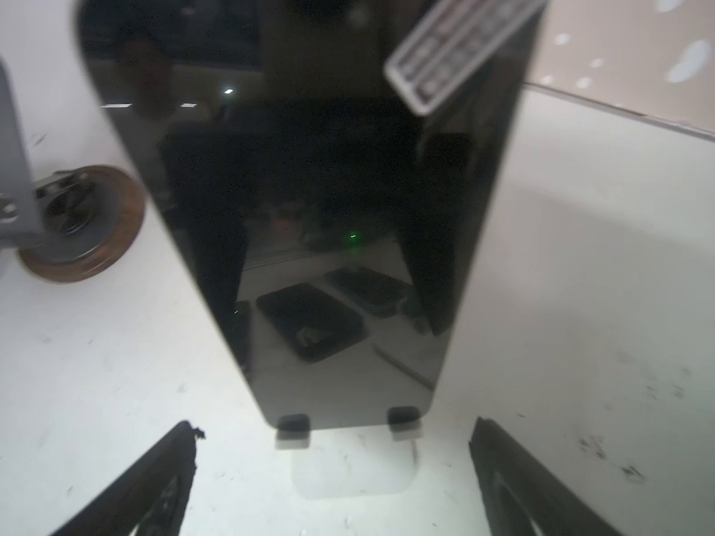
<question>Depth ordering question: the point at column 637, row 133 in front of the point at column 574, row 433 relative to the camera? Reply YES or NO.</question>
<answer>NO</answer>
<question>What distance is the point at column 668, row 39 from the camera at, in inches? Number only.</question>
<answer>9.8</answer>
<question>What's nearer the camera in this picture, the point at column 57, row 161 or the point at column 90, row 466?</question>
<answer>point at column 90, row 466</answer>
<question>Check whether the distance from the camera to the point at column 192, row 346 is below 5.8 inches. Reply YES or NO.</question>
<answer>NO</answer>
<question>Where along the depth axis is the point at column 103, row 150, counting from the camera, in inches? Number only.</question>
<answer>9.6</answer>
